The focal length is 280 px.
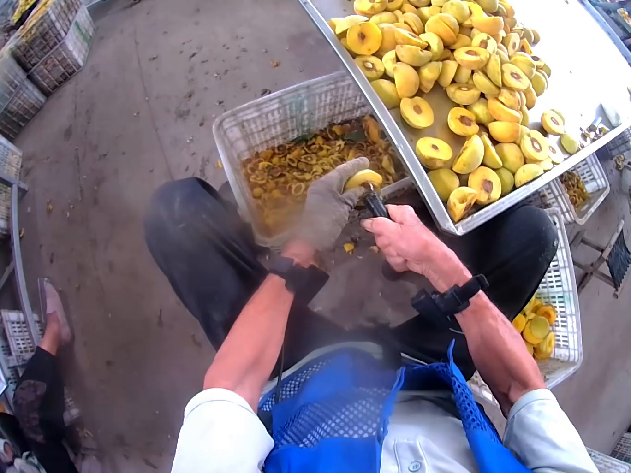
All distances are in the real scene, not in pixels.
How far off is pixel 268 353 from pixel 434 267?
9.96 inches

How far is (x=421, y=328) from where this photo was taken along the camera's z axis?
45.3 cm

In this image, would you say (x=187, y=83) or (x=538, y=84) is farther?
(x=187, y=83)

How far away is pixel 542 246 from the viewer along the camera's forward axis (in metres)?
0.358

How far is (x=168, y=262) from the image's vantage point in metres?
0.357

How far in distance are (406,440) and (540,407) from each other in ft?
0.558

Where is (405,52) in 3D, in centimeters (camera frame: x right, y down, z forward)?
(15.7, -35.0, 43.2)

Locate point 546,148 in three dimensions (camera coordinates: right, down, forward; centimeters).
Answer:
(48.5, -19.3, 43.5)

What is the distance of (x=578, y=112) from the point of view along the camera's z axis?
21.08 inches

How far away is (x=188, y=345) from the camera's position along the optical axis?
78.2 centimetres

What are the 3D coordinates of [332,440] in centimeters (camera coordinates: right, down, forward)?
(0.7, 18.1, 20.4)

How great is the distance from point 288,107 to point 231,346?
61.9 cm

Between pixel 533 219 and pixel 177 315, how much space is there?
963 mm

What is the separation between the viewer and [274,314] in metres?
0.364

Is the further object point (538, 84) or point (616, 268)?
point (616, 268)

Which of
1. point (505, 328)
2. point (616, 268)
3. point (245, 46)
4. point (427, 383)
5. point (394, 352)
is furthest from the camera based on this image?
point (245, 46)

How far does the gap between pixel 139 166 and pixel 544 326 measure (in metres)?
1.494

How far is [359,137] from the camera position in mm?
892

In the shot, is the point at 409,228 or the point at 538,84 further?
the point at 538,84

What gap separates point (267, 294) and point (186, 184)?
0.630 ft

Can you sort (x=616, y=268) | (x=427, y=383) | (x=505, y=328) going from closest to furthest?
(x=505, y=328) < (x=427, y=383) < (x=616, y=268)

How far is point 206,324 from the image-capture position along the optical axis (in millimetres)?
371

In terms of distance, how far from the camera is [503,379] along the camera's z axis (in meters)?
0.284
